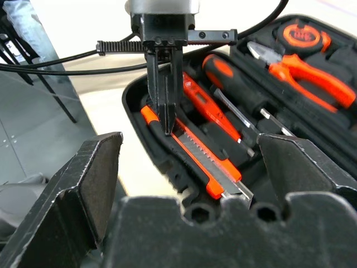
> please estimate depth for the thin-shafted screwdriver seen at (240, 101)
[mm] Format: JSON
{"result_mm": 231}
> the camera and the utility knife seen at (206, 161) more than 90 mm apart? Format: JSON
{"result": true}
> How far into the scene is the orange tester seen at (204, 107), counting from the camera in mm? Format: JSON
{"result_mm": 228}
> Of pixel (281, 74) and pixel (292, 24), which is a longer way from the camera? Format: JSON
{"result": "pixel (292, 24)"}
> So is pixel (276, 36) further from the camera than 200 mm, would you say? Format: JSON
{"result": true}
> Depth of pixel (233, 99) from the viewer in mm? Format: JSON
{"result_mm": 236}
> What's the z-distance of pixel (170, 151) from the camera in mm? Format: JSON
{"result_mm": 199}
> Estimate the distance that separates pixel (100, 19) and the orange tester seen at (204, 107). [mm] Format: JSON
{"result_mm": 275}
